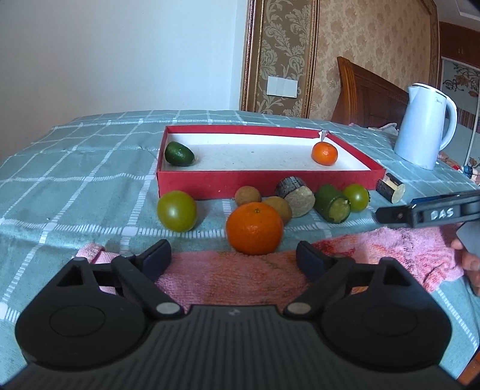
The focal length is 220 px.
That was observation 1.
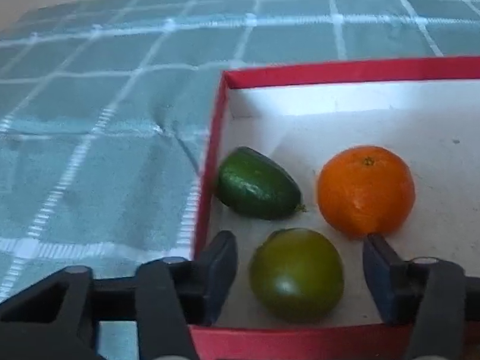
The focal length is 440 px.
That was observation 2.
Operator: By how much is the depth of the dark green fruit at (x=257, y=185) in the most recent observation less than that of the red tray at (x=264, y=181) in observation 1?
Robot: 0.032 m
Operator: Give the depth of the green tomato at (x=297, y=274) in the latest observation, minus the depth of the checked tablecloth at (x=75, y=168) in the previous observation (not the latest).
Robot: -0.124 m
